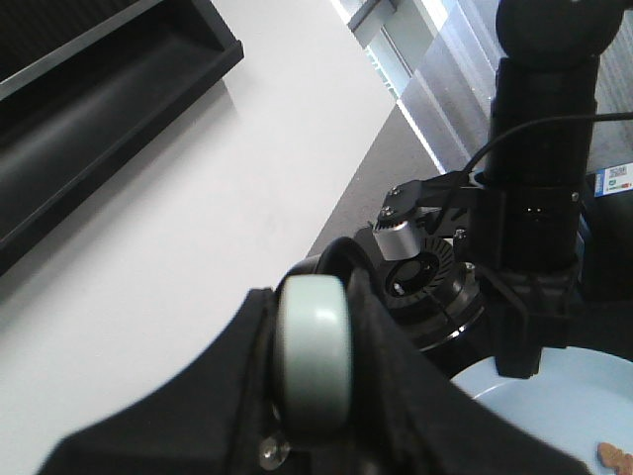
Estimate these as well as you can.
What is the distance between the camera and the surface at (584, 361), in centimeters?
31.7 centimeters

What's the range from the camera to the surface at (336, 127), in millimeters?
945 millimeters

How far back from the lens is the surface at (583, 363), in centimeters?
31.8 centimeters

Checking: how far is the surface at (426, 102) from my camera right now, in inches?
39.7 inches

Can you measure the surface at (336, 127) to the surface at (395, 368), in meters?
0.888 meters

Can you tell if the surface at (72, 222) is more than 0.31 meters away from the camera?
Yep

